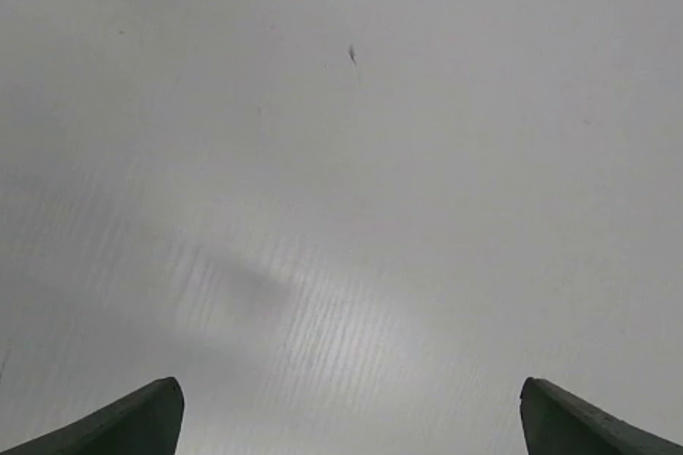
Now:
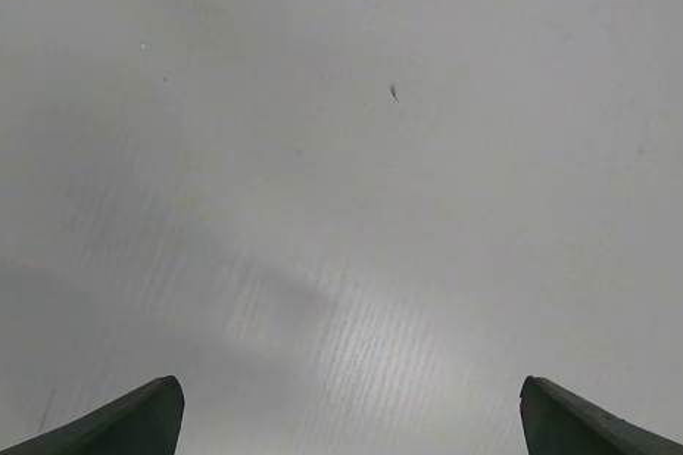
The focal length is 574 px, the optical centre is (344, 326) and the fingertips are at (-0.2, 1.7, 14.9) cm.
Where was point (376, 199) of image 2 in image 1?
[330, 175]
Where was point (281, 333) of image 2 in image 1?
[234, 318]
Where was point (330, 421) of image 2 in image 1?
[285, 404]
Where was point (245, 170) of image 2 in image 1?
[196, 144]
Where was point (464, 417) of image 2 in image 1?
[420, 399]
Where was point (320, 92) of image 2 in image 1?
[277, 55]
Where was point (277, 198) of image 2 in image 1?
[229, 174]
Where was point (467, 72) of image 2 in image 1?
[425, 39]
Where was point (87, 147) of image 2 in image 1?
[33, 118]
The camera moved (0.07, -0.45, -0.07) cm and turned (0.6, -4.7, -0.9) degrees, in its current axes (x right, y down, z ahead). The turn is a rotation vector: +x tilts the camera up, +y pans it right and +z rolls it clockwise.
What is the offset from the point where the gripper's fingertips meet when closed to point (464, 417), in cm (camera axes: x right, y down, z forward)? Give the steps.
Match in image 1: (420, 399)
Lens distortion: small
Corrected for the turn = (420, 399) rotated by (-0.6, 4.7, 0.9) degrees = (467, 408)
Disparity in y = 408 - 417 = -9 px, too small to triangulate
Depth ≈ 27.3 cm
Right of the camera = (x - centre x) × depth / focal length = (464 - 344) × 27.3 / 574 = 5.7 cm
Down from the camera = (y - centre y) × depth / focal length = (417 - 326) × 27.3 / 574 = 4.3 cm
Offset = (right, down, depth) - fingertips = (5.7, 4.3, 27.3) - (-0.2, 1.7, 14.9) = (5.9, 2.6, 12.4) cm
Would closing now pinch that exact spot? no
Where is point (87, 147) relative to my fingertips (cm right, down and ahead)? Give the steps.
Match in image 1: (33, 118)
Lens distortion: too large to triangulate
Depth ≈ 22.1 cm
Right of the camera = (x - centre x) × depth / focal length = (87 - 344) × 22.1 / 574 = -9.9 cm
Down from the camera = (y - centre y) × depth / focal length = (147 - 326) × 22.1 / 574 = -6.9 cm
Offset = (right, down, depth) - fingertips = (-9.9, -6.9, 22.1) - (-0.2, 1.7, 14.9) = (-9.7, -8.6, 7.2) cm
Would closing now pinch that exact spot? no
